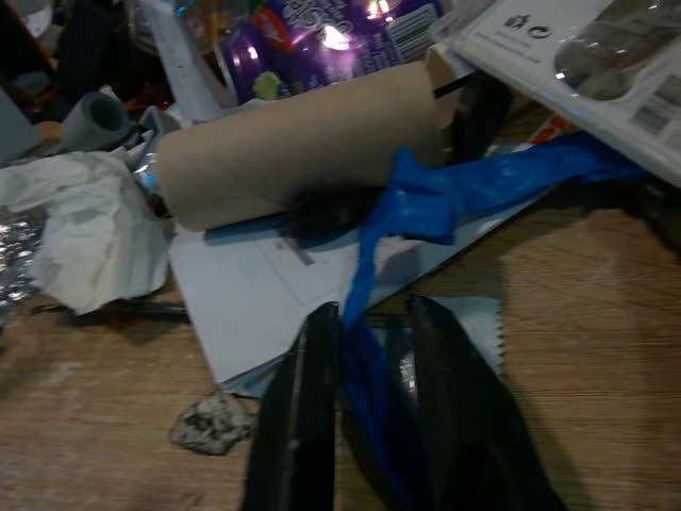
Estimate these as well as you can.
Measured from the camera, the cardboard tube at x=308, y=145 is 0.13 m away.
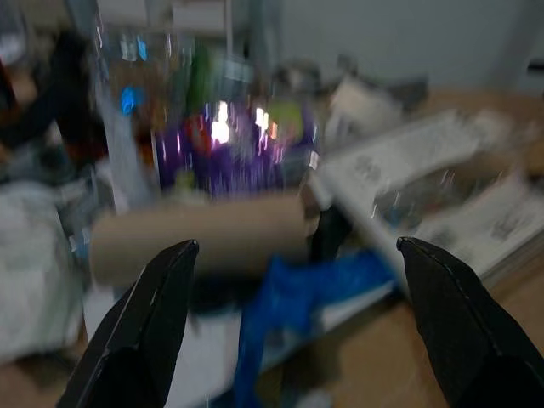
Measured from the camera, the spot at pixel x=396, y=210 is 0.20 m away.
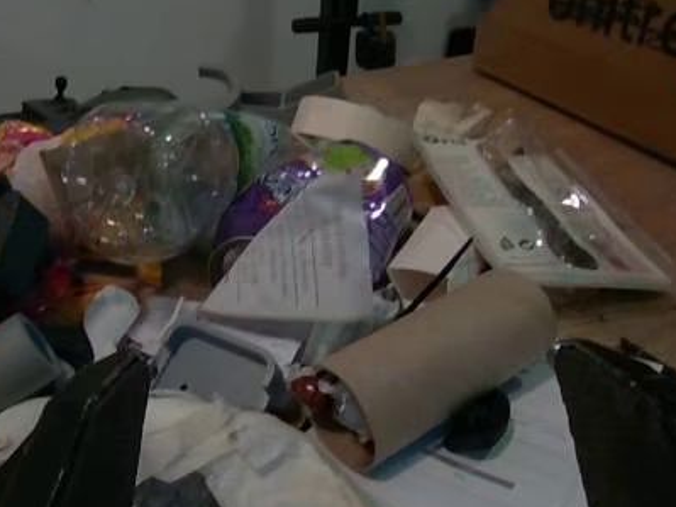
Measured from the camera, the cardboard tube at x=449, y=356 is 0.24 m away.
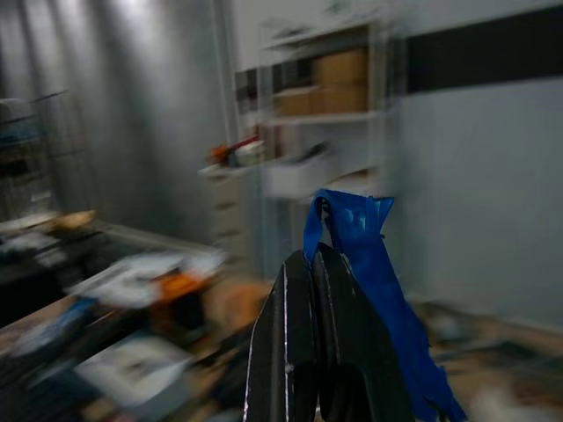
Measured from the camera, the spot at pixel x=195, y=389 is 0.43 m away.
